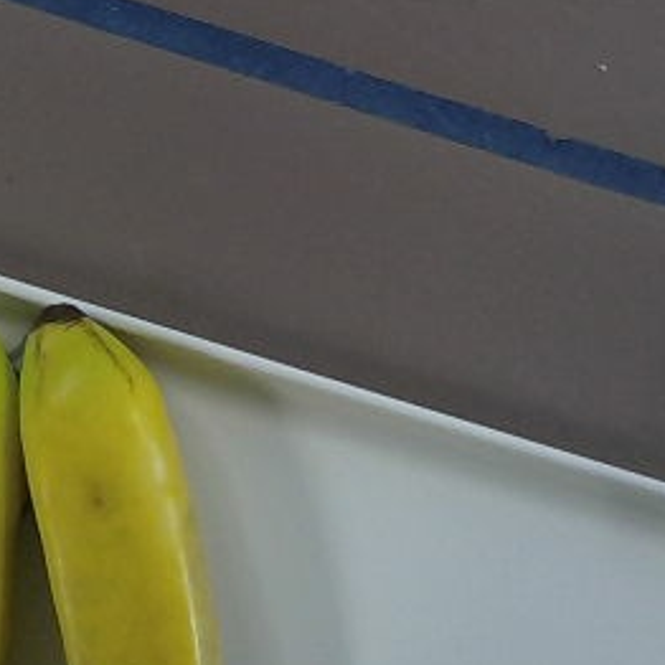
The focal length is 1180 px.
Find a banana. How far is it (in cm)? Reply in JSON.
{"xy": [107, 486], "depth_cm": 25.1}
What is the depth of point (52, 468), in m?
0.251
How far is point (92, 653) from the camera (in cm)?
24.7
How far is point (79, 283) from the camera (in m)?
0.292
